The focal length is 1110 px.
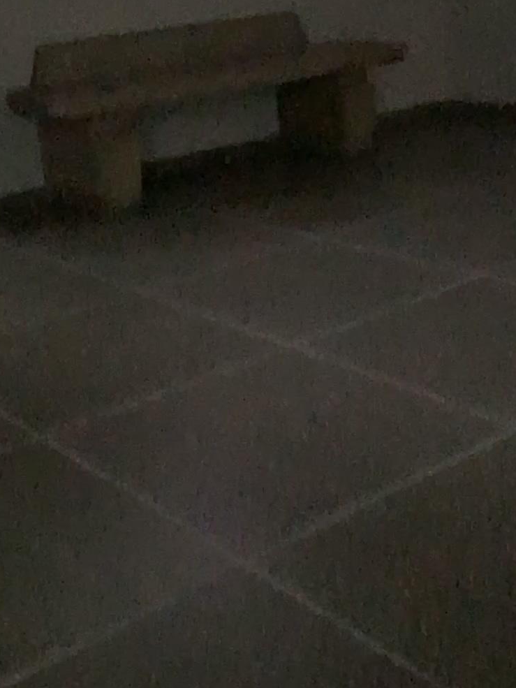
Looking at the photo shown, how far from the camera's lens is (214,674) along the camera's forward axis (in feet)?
5.02

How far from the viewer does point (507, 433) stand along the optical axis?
2174mm

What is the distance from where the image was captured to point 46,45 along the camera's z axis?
4.28 m

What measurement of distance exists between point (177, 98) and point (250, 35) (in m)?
0.69

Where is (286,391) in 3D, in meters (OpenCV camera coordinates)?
(0.06, 0.10, 2.43)

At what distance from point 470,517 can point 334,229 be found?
73.7 inches

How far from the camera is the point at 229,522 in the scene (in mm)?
1916

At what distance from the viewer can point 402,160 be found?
4.62 metres

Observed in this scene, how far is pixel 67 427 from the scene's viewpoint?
7.64 ft

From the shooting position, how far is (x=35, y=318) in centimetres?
300

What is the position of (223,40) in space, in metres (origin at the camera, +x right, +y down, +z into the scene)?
(-0.14, -1.26, 4.58)

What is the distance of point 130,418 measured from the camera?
2357 mm

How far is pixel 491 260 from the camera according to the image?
3177 millimetres

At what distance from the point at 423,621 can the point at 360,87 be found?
11.4 feet

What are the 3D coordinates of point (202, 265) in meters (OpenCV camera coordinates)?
(-0.17, -0.24, 3.36)
